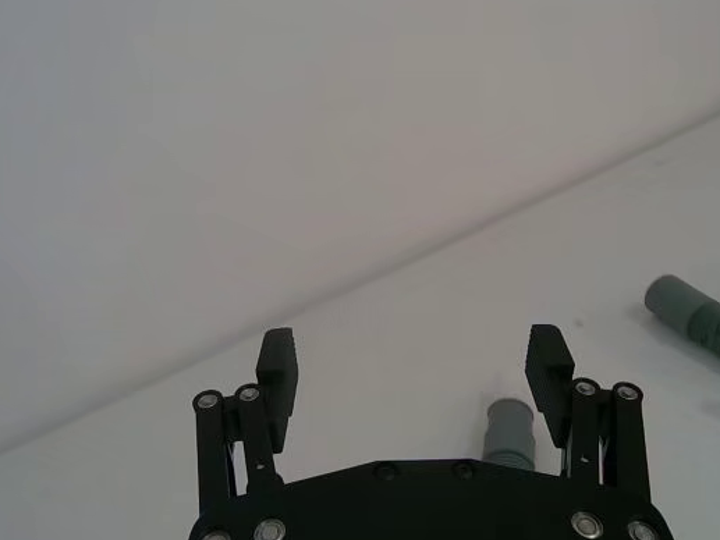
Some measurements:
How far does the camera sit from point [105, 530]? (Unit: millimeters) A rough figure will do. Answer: Approximately 299 mm
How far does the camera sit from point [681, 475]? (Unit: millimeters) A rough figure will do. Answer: Approximately 258 mm
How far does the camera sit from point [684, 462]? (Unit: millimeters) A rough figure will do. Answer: Approximately 263 mm
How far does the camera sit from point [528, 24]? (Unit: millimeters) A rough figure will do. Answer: Approximately 434 mm
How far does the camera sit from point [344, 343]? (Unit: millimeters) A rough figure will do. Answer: Approximately 396 mm
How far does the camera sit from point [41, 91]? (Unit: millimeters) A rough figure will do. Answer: Approximately 295 mm
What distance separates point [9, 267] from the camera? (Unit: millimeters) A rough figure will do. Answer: Approximately 326 mm
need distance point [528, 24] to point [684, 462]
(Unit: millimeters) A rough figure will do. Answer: Approximately 342 mm
